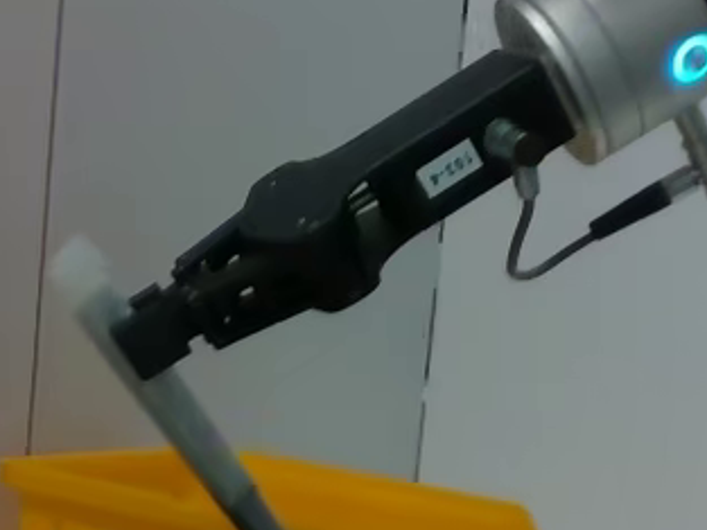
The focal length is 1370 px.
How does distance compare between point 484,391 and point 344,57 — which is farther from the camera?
point 484,391

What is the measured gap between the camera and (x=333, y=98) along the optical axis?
2.702 ft

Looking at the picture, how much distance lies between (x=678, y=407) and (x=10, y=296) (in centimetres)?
47.3

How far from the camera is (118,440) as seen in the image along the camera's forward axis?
67.1cm

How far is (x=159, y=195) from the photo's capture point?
68.4cm

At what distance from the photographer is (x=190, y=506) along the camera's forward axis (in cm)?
52.5

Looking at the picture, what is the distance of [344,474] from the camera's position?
642 millimetres

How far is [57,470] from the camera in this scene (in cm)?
59.1

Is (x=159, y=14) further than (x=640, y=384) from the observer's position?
No

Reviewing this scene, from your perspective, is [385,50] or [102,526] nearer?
[102,526]

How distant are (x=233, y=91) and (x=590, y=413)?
345 mm

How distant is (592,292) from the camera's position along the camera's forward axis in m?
0.923

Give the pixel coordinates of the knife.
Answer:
[202, 440]

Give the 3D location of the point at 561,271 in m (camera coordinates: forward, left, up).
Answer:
(0.932, -0.138, -0.005)

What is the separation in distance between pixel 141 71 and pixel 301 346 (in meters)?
0.220

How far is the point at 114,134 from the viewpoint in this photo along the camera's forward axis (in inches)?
25.60

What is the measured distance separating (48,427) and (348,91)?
0.310 metres

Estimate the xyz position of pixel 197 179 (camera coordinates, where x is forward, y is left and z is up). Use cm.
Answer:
(71.1, 8.0, 4.4)
